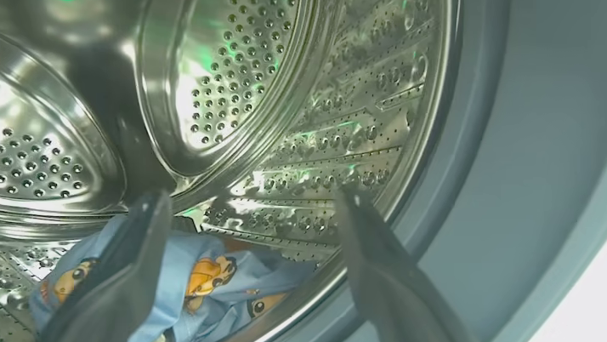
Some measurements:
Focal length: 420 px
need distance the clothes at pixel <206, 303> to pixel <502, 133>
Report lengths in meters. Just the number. 0.214
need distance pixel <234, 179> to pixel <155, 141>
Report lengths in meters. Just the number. 0.109
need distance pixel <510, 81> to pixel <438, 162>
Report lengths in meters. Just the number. 0.061
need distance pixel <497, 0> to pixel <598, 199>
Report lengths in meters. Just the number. 0.068
